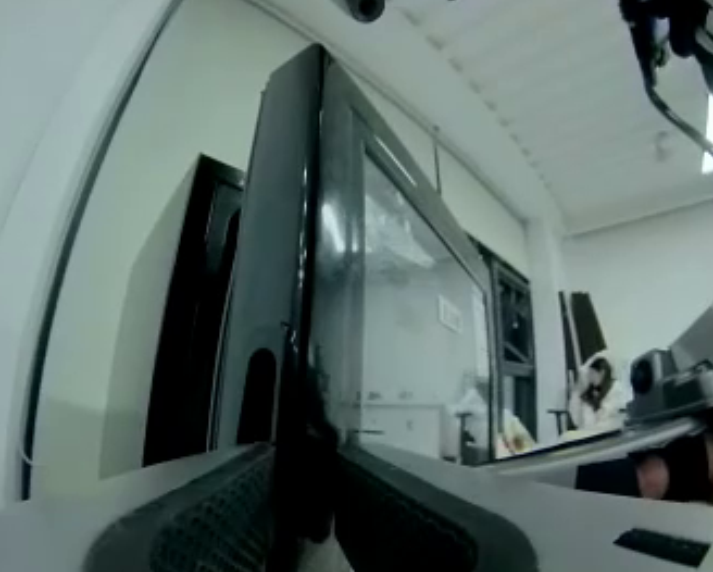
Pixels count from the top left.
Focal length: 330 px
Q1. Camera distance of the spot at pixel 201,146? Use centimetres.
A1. I'd estimate 93.8 cm.

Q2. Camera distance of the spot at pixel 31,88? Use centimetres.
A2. I'd estimate 46.1 cm.

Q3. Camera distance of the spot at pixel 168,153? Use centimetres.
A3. I'd estimate 85.1 cm.

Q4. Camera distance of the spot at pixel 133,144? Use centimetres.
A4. I'd estimate 77.2 cm.

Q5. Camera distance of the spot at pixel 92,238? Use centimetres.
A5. I'd estimate 65.8 cm.

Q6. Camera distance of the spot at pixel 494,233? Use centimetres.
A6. I'd estimate 270.7 cm.

